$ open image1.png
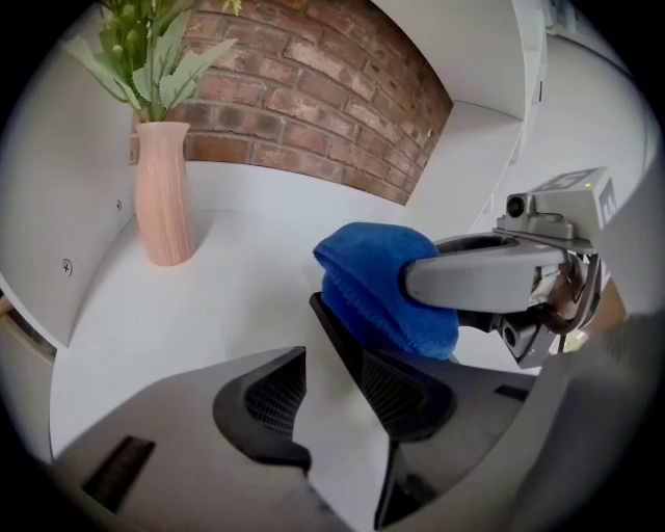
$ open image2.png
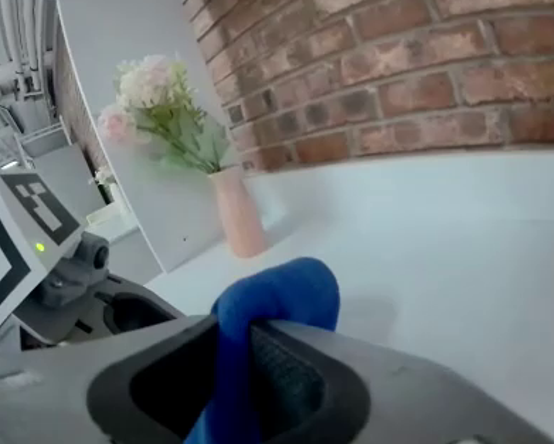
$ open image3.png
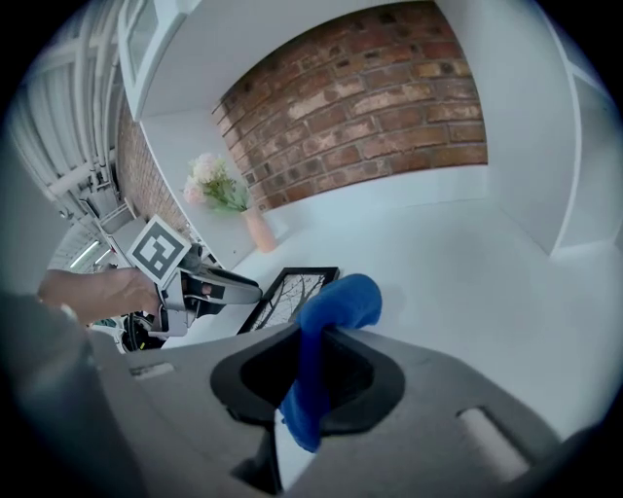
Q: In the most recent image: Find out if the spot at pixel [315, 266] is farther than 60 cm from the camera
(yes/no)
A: no
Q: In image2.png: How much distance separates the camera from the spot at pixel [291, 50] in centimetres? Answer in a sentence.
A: I'd say 32 cm.
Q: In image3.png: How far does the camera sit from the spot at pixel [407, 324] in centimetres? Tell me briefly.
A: Around 13 cm.
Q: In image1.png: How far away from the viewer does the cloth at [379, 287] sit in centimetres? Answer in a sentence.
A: It's roughly 8 cm from the lens.
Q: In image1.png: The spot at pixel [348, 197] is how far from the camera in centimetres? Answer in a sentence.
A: It's about 37 cm away.
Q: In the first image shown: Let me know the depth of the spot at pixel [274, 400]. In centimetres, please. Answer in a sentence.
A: I'd estimate 7 cm.
